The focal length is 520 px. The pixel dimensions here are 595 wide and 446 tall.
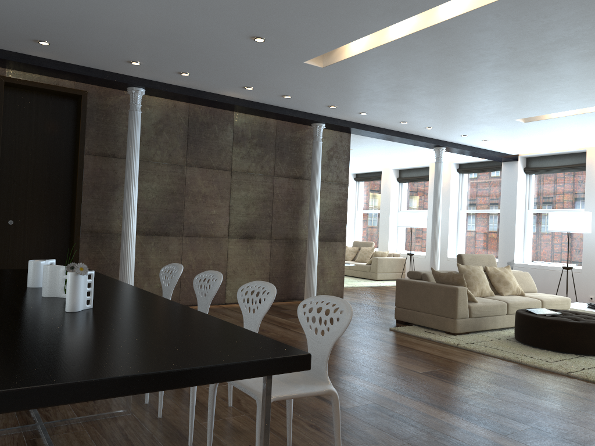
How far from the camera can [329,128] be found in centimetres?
859

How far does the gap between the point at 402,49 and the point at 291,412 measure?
375cm

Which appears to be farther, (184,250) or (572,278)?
(572,278)

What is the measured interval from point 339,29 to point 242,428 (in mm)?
3459

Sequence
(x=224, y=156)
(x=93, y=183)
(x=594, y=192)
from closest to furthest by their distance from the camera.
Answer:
(x=93, y=183) → (x=224, y=156) → (x=594, y=192)

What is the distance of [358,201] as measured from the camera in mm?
15967

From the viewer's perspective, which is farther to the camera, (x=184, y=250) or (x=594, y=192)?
(x=594, y=192)

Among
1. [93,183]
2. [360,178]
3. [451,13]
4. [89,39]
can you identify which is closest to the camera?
[451,13]

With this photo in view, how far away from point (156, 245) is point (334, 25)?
3.98 metres

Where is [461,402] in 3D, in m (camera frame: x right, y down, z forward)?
(1.16, 1.27, 3.65)

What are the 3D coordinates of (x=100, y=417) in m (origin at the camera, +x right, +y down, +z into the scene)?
(-1.16, 1.15, 3.03)

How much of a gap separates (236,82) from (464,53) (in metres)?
2.81

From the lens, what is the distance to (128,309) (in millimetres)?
2558

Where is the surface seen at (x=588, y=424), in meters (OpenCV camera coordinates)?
(1.88, 1.30, 3.32)

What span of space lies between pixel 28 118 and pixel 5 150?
0.48 m

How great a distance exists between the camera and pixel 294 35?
4.84 metres

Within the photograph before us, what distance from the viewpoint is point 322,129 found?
832 cm

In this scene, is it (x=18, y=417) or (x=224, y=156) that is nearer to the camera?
(x=18, y=417)

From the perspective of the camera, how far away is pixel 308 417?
3221 mm

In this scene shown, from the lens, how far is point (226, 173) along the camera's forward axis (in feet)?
25.2

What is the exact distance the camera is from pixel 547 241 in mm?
10895

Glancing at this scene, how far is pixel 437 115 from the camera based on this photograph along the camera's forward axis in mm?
7807

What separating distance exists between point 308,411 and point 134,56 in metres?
4.29
